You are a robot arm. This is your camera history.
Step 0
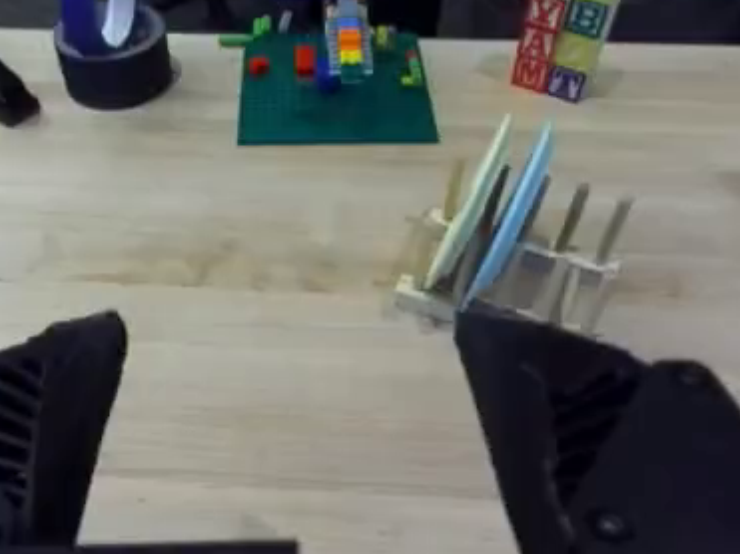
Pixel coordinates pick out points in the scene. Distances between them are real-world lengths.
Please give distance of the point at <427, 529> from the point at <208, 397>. 14.2 centimetres
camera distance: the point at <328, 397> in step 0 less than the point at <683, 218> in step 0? yes
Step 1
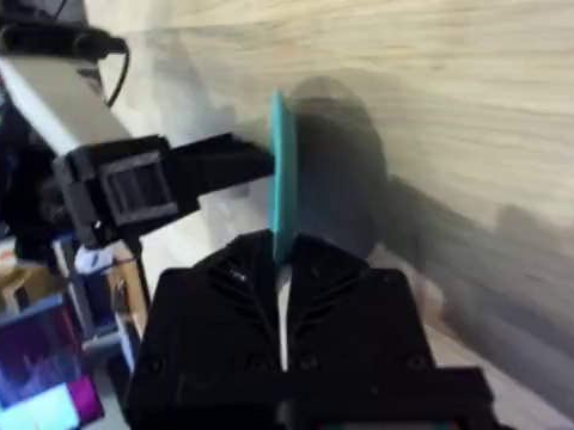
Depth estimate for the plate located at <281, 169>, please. 18.5 centimetres
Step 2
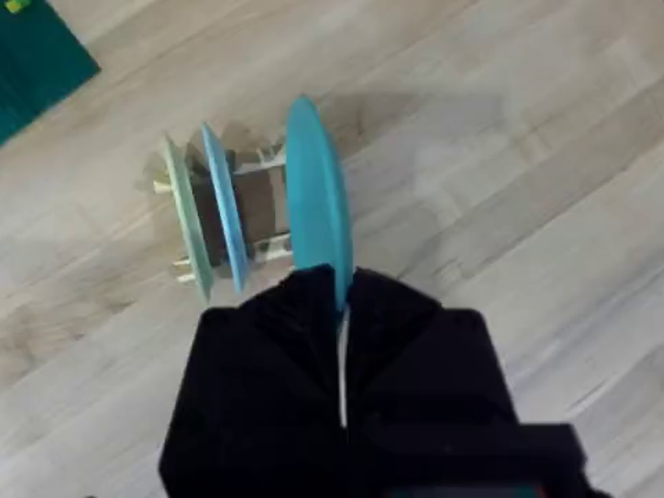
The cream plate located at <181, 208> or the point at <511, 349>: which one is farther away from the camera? the point at <511, 349>
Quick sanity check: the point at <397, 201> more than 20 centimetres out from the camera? yes
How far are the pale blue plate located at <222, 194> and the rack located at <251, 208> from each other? 11.3 centimetres
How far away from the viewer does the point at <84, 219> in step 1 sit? 27.1 centimetres
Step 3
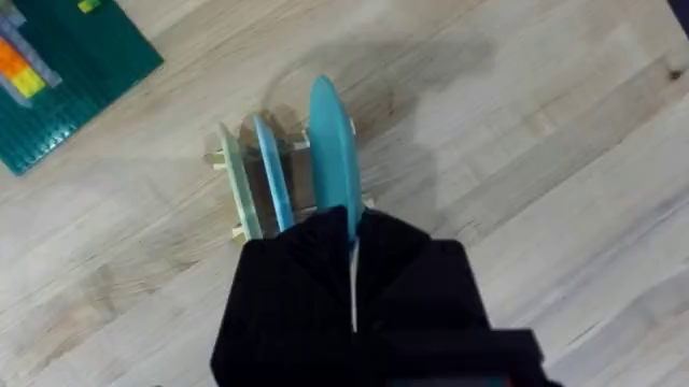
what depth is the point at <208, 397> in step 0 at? 42.1 centimetres
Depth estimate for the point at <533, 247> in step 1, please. 15.4 centimetres
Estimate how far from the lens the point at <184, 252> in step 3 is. 35.5 centimetres
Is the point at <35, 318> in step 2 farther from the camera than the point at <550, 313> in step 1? yes
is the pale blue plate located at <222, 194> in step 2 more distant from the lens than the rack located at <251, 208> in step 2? no
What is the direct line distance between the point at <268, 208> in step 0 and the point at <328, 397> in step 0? 16.4 centimetres
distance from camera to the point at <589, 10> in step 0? 57.7 centimetres
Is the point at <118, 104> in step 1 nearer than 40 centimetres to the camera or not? no
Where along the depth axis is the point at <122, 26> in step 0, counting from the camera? 59.7 centimetres
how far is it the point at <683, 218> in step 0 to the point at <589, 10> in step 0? 17.3 centimetres
